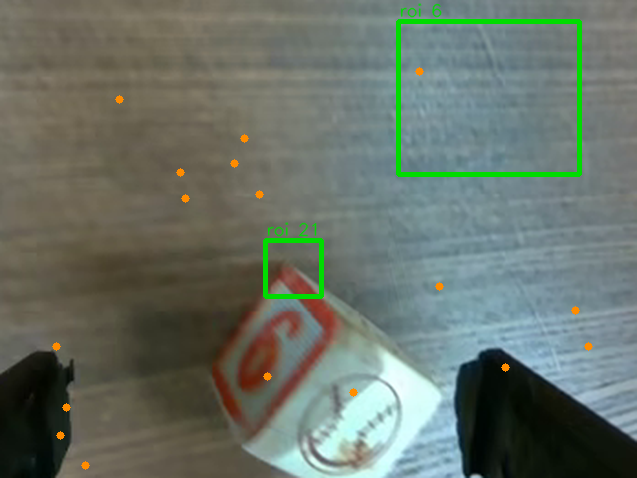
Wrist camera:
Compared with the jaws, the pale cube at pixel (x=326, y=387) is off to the right.
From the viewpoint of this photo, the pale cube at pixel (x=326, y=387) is 4 inches away.
